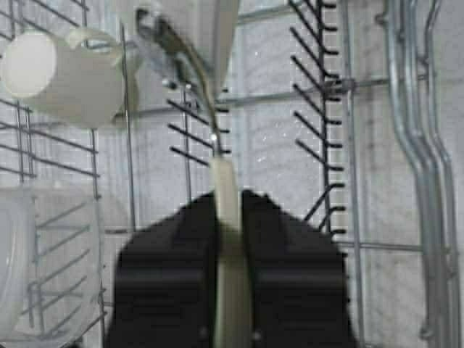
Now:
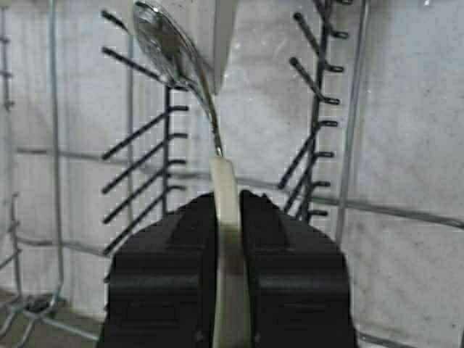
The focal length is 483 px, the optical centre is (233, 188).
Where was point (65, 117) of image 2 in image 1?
[140, 204]
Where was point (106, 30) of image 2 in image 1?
[169, 137]
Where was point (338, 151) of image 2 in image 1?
[348, 205]
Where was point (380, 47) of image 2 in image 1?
[369, 125]
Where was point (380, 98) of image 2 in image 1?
[376, 163]
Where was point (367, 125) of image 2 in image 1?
[369, 184]
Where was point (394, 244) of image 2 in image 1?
[406, 277]
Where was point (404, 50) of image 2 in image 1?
[387, 126]
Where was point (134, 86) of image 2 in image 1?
[191, 175]
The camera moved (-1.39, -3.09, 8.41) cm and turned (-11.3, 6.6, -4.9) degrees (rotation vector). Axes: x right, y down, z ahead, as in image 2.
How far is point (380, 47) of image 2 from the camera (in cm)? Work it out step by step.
Match in image 1: (369, 125)
Lens distortion: small
With the camera's turn undone = (369, 125) rotated by (11.3, -6.6, 4.9) degrees = (324, 37)
Disparity in x = 324 - 380 = -56 px
Pixels from centre = 324 - 233 = 91 px
Depth = (focal length × move right - pixels from centre × move ahead) / disparity = (483 × (-1.39) - 91 × 8.41) / (-56) = (-671.37 - 765.31) / (-56) = -1436.68 / (-56) = 25.7 cm
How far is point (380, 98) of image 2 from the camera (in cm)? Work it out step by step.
Match in image 1: (376, 163)
Lens distortion: small
With the camera's turn undone = (376, 163) rotated by (11.3, -6.6, 4.9) degrees = (326, 77)
Disparity in x = 326 - 380 = -54 px
Pixels from centre = 326 - 233 = 93 px
Depth = (focal length × move right - pixels from centre × move ahead) / disparity = (483 × (-1.39) - 93 × 8.41) / (-54) = (-671.37 - 782.13) / (-54) = -1453.5 / (-54) = 26.9 cm
